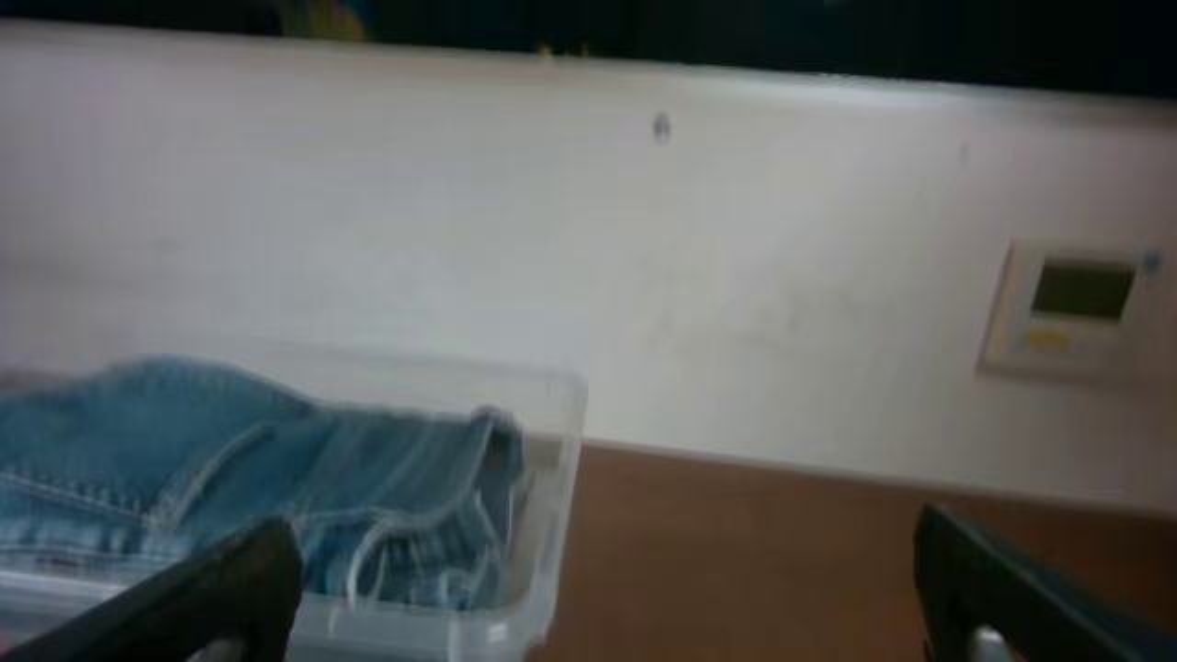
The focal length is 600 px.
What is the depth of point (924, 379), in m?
0.60
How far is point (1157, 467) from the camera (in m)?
0.60
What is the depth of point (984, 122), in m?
0.54
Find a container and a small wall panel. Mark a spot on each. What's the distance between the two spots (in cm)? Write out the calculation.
Container: pixel (543, 534), depth ~ 27.0 cm
Small wall panel: pixel (1078, 302), depth ~ 56.2 cm
Difference in the image plane ~ 50.3 cm
Depth difference = 56.2 - 27.0 = 29.2 cm
Total distance = sqrt(difference in the image plane**2 + depth difference**2) = sqrt(50.3**2 + 29.2**2) = 58.2 cm
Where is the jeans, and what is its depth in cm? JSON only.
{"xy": [219, 458], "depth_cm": 28.9}
